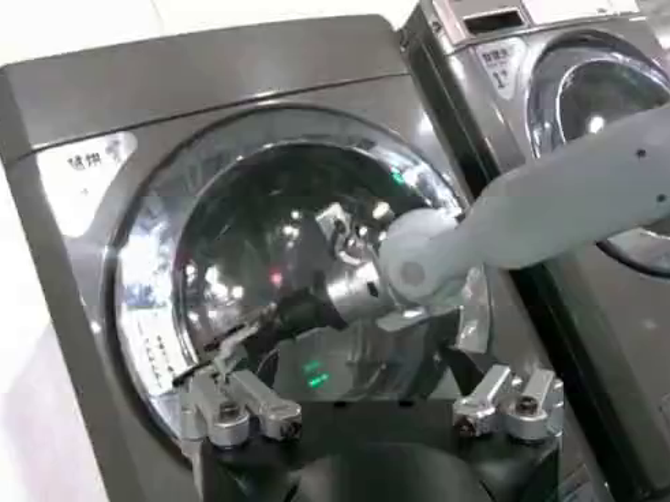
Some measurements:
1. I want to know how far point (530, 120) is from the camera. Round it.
0.91 meters.
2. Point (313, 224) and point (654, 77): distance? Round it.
1.02 meters.
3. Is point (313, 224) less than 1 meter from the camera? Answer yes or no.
Yes.
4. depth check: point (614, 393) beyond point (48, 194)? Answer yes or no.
Yes.
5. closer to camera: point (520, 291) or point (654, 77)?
Point (520, 291).
